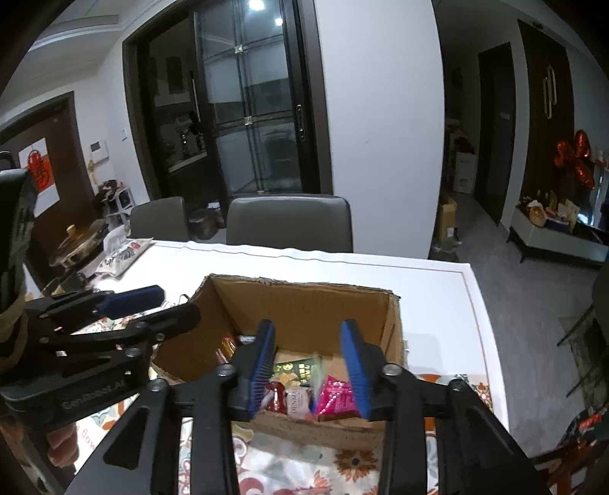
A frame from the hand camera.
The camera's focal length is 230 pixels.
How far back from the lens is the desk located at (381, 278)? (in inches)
18.9 in, roughly.
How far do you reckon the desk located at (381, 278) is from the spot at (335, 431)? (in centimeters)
Around 37.8 cm.
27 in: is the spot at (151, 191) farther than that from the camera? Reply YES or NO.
YES
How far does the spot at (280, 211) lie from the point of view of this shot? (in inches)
Close to 24.9 in.
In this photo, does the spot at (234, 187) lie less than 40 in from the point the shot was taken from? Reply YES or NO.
NO
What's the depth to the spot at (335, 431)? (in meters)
The spot at (335, 431) sits about 0.137 m away.
